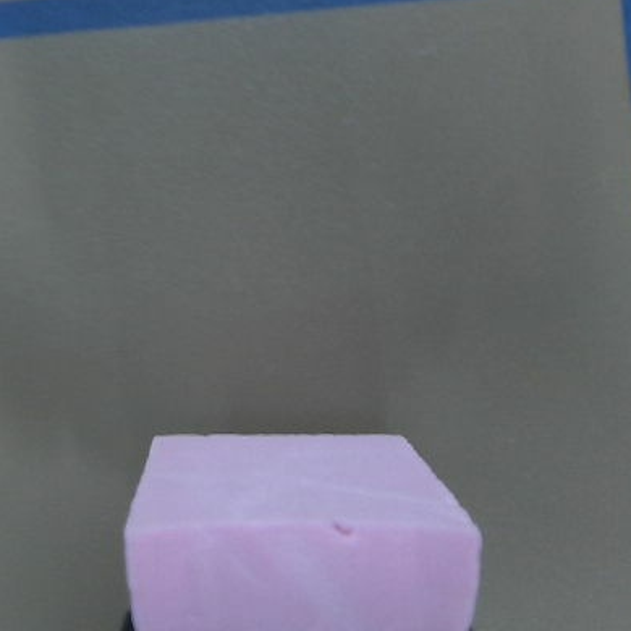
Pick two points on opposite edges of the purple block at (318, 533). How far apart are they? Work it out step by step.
True size ≈ 5.9 cm
Opposite edges: (125, 533), (478, 533)
Size in pixels = 478 - 125 = 353 px
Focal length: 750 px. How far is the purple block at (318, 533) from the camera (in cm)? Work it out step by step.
Distance = focal length × true size / size in pixels = 750 × 5.9 / 353 = 12.5 cm
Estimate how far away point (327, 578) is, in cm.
12.5
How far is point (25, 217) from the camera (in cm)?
20.2
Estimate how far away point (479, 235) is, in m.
0.202
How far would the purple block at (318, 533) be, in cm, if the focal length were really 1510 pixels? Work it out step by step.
Distance = focal length × true size / size in pixels = 1510 × 5.9 / 353 = 25.2 cm
